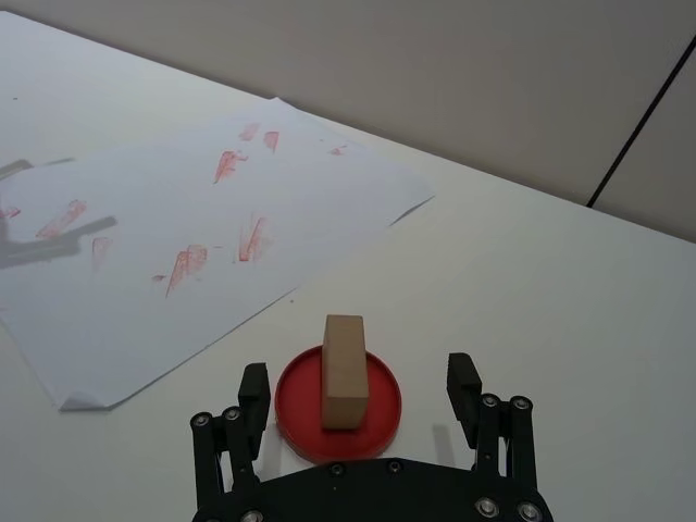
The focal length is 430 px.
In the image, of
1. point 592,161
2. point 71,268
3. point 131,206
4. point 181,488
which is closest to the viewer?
point 181,488

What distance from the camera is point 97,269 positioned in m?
0.273

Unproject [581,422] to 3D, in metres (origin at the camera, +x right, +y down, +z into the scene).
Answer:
(0.133, 0.093, 0.245)

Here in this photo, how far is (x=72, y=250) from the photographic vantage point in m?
0.281

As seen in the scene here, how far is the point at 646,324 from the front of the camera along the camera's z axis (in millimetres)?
311

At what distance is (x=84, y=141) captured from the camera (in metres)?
0.365

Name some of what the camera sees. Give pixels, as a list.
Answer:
- stamp [344,371]

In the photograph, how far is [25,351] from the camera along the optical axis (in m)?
0.227

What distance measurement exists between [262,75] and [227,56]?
0.044m

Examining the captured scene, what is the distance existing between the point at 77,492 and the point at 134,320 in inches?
3.68

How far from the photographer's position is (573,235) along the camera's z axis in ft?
1.209

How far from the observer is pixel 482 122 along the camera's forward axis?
1.315 feet

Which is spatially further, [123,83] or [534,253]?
[123,83]

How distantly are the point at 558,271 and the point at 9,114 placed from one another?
0.489m

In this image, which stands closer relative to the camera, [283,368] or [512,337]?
[283,368]

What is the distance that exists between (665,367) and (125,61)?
0.574 m

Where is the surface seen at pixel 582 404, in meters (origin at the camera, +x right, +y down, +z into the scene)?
(0.139, 0.086, 0.254)

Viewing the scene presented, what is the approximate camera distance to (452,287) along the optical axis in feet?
1.020
